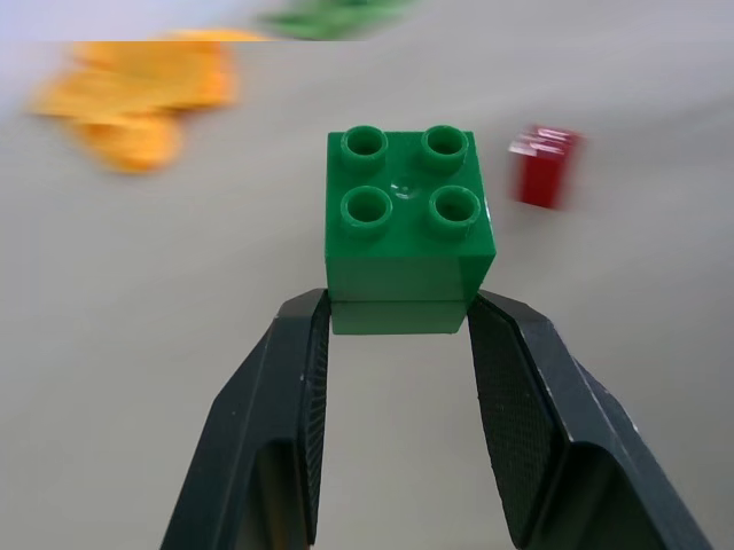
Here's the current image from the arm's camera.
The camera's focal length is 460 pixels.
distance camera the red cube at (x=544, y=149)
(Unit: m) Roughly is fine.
0.26
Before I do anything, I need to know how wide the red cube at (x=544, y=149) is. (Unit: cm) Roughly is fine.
3
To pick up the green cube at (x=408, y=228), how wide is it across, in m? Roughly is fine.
0.03
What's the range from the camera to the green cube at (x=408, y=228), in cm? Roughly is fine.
9
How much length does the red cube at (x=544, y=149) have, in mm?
47
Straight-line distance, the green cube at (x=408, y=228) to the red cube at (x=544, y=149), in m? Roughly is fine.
0.21
